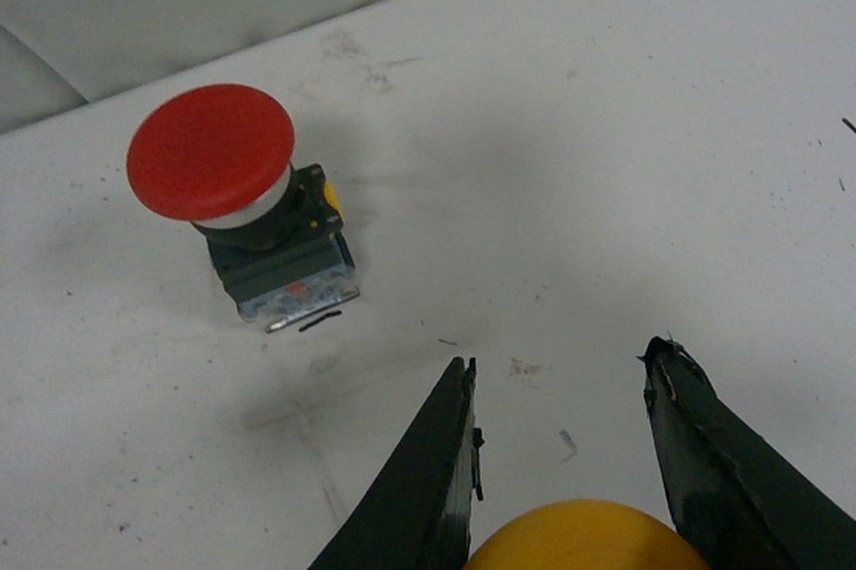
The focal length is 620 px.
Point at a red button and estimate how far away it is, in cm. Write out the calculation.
Pixel: (214, 145)
Endpoints: (128, 179), (292, 124)
Size in the image = √((292 - 128)² + (179 - 124)²) = 173 px
Actual size ≈ 3.7 cm
Distance = focal length · actual size / size in the image = 620 · 3.7 / 173 = 13.3 cm
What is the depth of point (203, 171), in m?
0.137
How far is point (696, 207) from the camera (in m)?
0.214
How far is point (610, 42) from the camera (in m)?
0.253
